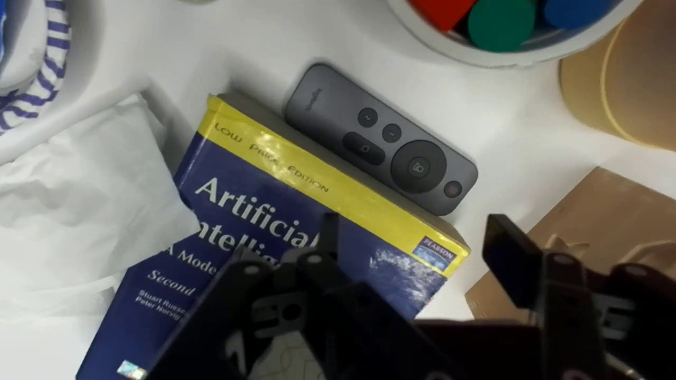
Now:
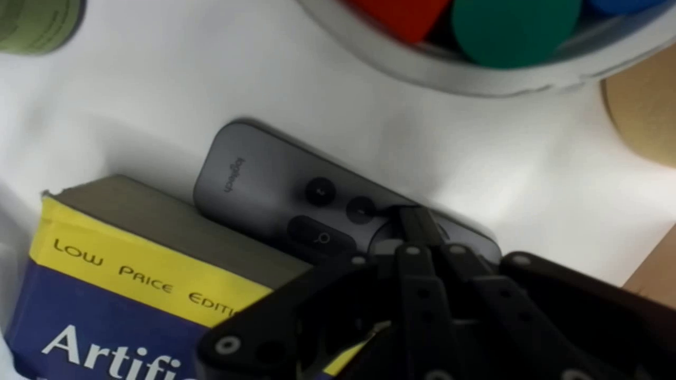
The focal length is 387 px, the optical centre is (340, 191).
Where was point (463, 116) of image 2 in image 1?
[467, 78]
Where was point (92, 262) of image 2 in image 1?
[235, 139]
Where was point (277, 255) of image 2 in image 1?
[335, 155]
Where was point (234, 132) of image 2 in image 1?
[317, 70]
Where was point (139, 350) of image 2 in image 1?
[252, 199]
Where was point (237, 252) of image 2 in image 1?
[314, 148]
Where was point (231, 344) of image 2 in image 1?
on the gripper
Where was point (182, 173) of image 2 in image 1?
[275, 93]
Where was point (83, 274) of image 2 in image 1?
[228, 146]
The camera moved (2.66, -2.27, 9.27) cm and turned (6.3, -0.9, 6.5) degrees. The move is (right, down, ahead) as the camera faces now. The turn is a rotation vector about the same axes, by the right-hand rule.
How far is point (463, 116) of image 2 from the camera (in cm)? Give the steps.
In image 1: (467, 78)
Lens distortion: small
Without the rotation = (467, 78) rotated by (-6.3, 0.9, -6.5) degrees = (459, 109)
Shift in y = 109 - 116 = -7 px, too small to triangulate
Depth by eye ≈ 16.7 cm
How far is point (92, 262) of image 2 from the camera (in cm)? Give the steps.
In image 1: (235, 139)
Lens distortion: small
Without the rotation = (235, 139) rotated by (-6.3, 0.9, -6.5) degrees = (239, 194)
Shift in x = 239 - 92 = 147 px
Pixels from centre = 239 - 340 = -101 px
Depth = (focal length * move right - pixels from centre * move ahead) / shift = (387 * 2.66 - (-101) * 9.27) / 147 = (1029.42 - (-936.27)) / 147 = 1965.69 / 147 = 13.4 cm
